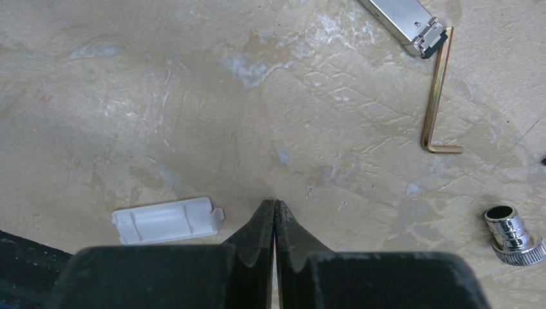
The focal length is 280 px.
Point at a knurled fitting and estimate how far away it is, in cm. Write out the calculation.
Pixel: (518, 244)
Endpoints: (495, 253), (524, 226)
Size in the image = √((524 - 495)² + (253 - 226)²) = 40 px
True size ≈ 2.1 cm
Depth = focal length · true size / size in the image = 280 · 2.1 / 40 = 14.7 cm
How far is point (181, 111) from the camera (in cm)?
13.9
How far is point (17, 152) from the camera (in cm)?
14.3
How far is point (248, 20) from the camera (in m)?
0.126
